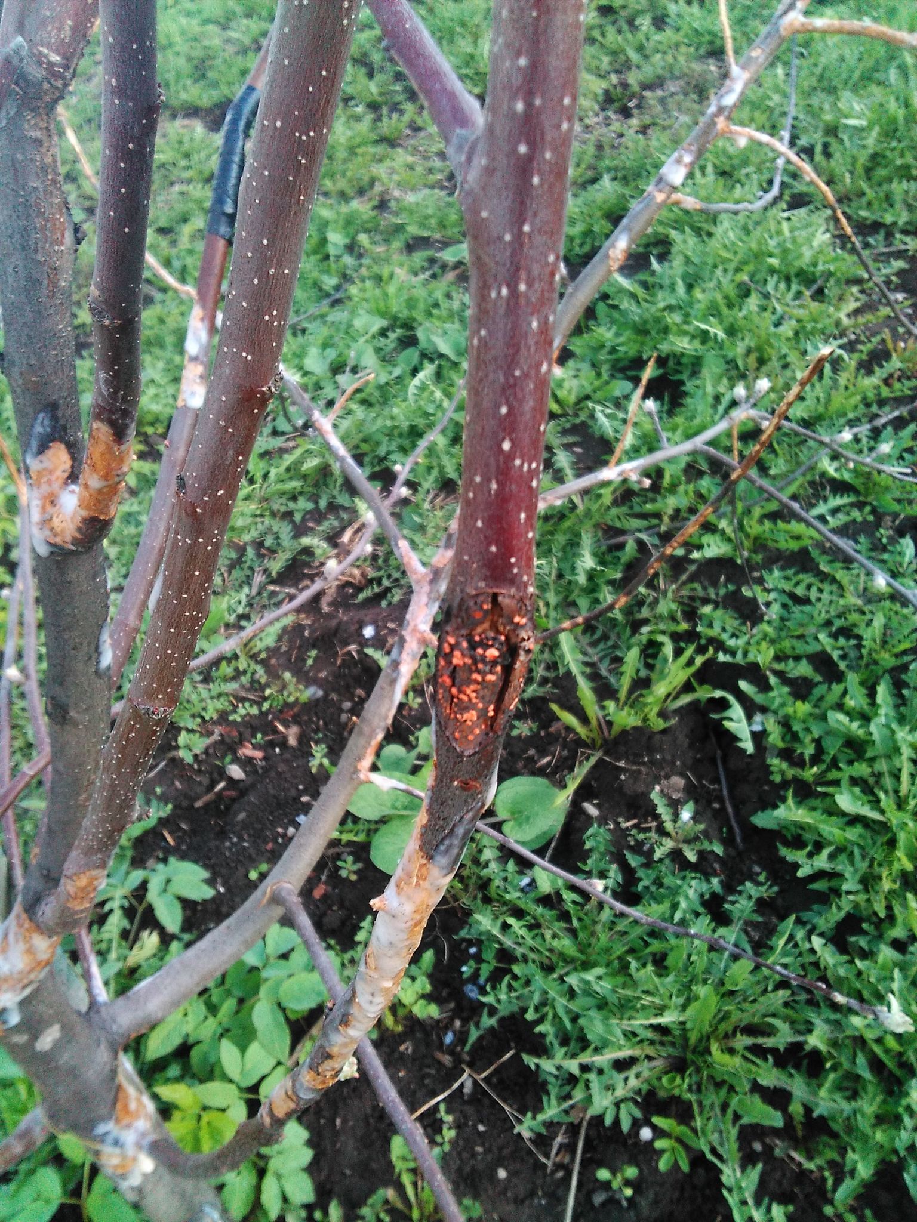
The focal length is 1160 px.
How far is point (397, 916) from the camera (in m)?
0.447
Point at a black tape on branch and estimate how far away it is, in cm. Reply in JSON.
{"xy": [231, 163], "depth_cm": 54.6}
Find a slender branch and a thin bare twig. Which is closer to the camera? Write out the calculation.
Slender branch: pixel (190, 369), depth ≈ 65.1 cm
Thin bare twig: pixel (704, 511), depth ≈ 53.6 cm
Depths: 53.6 < 65.1
Answer: thin bare twig
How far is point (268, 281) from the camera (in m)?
0.415
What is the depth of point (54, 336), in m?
0.520
